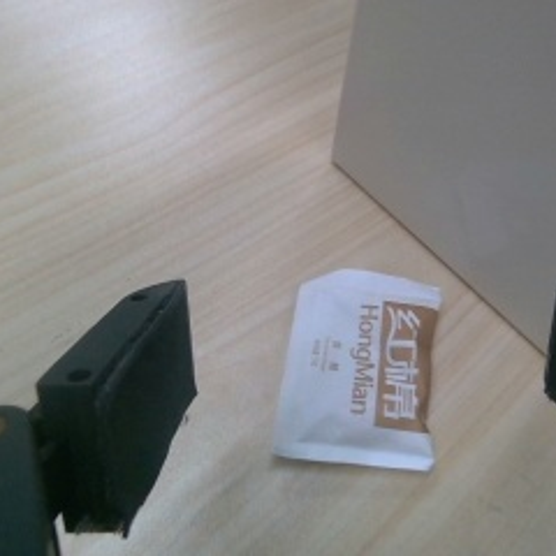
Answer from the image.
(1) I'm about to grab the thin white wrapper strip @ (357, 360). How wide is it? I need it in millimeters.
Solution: approximately 45 mm
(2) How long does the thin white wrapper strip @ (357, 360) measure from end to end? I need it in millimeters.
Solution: approximately 65 mm
